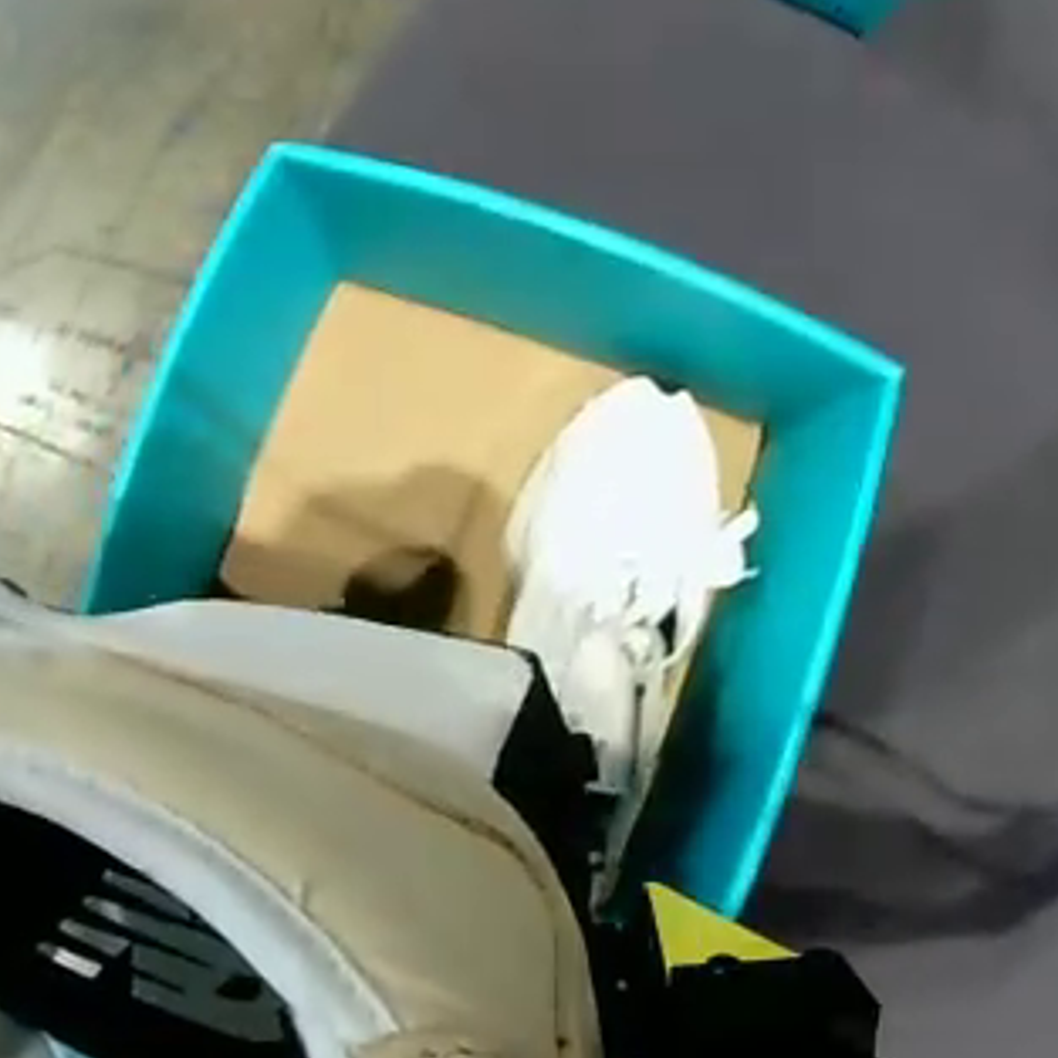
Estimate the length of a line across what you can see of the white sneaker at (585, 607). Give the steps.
Physical size ≈ 9.5 cm
Endpoints: (516, 576), (688, 654)
Size in pixels = √((688 − 516)² + (654 − 576)²) = 189 px
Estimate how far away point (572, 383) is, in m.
0.402
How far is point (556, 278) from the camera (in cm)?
31.0
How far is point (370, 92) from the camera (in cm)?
37.6
